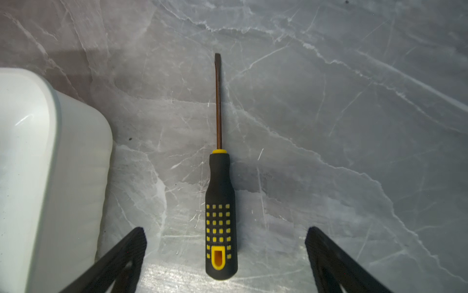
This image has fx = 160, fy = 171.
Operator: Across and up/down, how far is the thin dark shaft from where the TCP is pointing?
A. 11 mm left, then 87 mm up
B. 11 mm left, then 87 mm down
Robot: A.
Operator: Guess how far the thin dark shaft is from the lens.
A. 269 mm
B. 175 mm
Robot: B.
